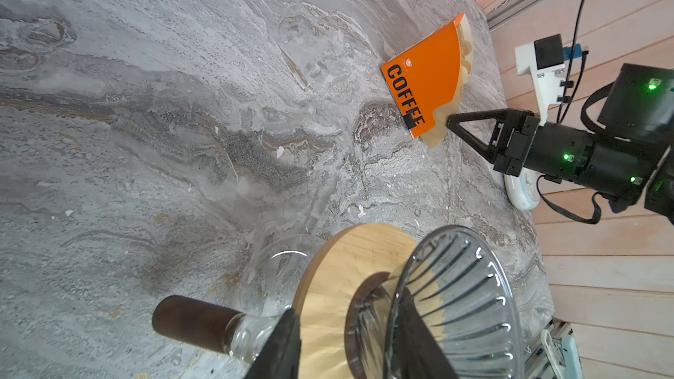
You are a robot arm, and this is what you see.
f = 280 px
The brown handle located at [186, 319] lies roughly 12.3 centimetres from the fingertips.
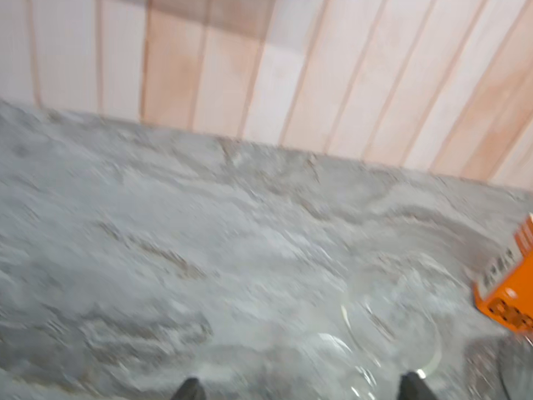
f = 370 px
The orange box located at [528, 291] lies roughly 43.0 centimetres from the fingertips.
